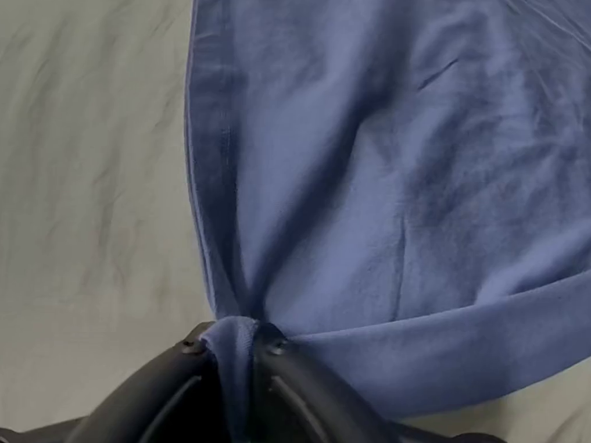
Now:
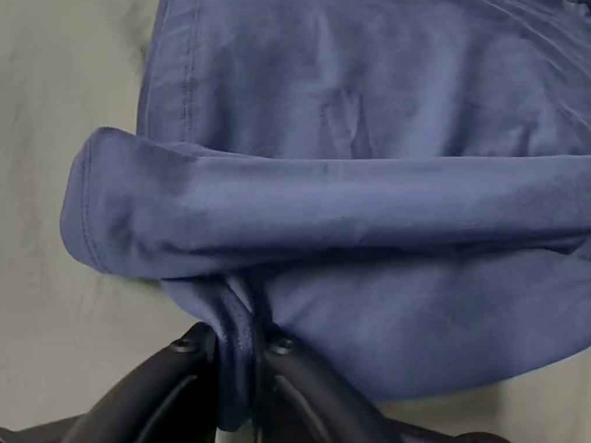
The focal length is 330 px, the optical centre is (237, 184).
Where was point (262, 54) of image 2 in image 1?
out of view
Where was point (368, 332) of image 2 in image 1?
[366, 47]
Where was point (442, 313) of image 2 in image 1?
[416, 48]
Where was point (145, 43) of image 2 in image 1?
out of view
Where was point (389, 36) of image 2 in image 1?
out of view
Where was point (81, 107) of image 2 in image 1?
out of view
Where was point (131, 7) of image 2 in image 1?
out of view
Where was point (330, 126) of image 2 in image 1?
out of view
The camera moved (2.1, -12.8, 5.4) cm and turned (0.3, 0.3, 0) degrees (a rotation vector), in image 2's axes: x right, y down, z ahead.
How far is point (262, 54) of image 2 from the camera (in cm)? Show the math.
Match in image 1: out of view, so can't triangulate
Estimated depth ~ 15.6 cm
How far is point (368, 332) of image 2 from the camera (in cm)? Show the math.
Match in image 1: (366, 47)
Lens distortion: too large to triangulate
Estimated depth ~ 10.8 cm
